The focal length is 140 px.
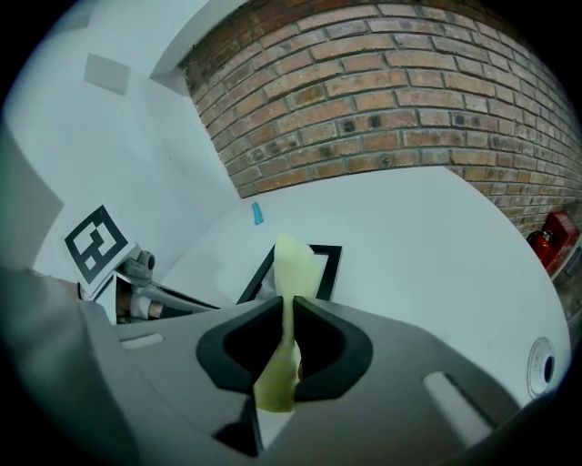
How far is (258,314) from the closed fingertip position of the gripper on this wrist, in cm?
3.2

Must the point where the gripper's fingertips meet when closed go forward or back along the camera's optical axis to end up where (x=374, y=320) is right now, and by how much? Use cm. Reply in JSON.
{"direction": "back", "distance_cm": 4.5}

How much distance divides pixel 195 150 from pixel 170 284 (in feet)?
1.55

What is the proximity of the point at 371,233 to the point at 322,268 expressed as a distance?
98mm

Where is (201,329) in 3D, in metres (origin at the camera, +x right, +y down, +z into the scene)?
(-0.041, 0.046, 0.048)

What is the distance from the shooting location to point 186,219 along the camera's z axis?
0.41 metres

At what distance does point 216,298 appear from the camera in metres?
0.20

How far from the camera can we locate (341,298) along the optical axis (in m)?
0.14

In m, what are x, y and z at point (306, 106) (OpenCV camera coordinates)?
(0.048, -0.364, 0.316)

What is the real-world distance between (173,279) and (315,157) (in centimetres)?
55.2

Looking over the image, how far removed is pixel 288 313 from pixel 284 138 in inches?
18.69

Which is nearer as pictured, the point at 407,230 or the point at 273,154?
the point at 407,230

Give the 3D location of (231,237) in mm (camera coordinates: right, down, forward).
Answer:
(-155, 19, 346)

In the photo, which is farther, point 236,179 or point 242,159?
point 236,179

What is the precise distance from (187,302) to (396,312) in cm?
21.0

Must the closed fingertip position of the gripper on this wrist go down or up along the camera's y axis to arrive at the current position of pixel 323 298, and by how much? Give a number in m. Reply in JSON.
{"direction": "down", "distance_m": 0.019}

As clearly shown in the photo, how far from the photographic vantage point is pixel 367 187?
30.6 cm

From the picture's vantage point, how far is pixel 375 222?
0.21 metres

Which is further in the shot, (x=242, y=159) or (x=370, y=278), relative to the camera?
(x=242, y=159)

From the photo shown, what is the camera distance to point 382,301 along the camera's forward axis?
0.12 m

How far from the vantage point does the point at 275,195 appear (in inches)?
18.89

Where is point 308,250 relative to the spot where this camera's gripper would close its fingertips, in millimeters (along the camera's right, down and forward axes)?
(27, -31, 34)

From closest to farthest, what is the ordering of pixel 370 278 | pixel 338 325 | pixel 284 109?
pixel 338 325 → pixel 370 278 → pixel 284 109

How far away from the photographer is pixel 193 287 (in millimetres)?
235

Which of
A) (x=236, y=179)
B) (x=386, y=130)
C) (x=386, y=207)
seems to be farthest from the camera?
(x=236, y=179)

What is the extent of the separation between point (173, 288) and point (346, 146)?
60.8 cm

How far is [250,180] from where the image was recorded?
541 mm
